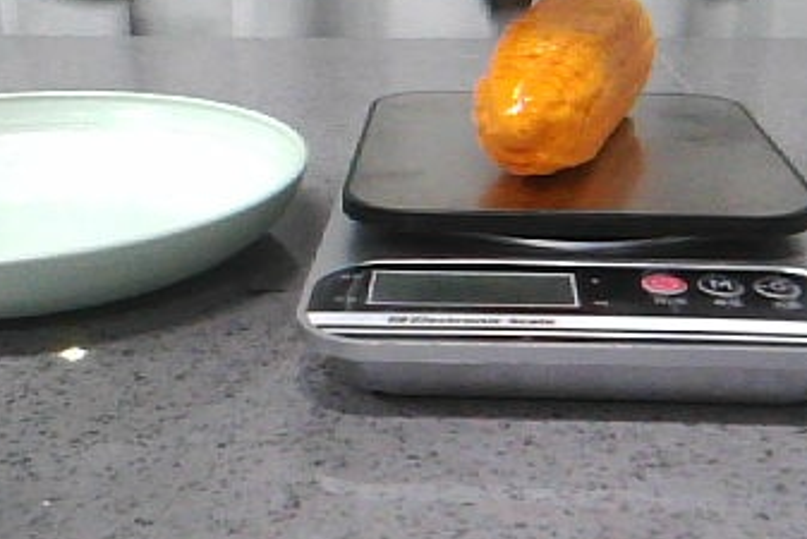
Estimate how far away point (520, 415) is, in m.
0.292
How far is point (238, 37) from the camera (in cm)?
76.9
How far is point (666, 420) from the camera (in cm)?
28.8
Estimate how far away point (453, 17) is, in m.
0.758
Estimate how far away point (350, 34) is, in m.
0.837
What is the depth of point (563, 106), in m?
0.320
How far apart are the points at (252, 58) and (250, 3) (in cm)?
3.4
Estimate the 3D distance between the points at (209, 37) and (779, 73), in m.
0.397
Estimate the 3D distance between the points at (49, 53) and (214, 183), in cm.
37.5
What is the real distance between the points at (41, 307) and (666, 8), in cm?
54.8
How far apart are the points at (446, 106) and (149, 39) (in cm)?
20.9
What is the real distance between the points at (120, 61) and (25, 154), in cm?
31.7
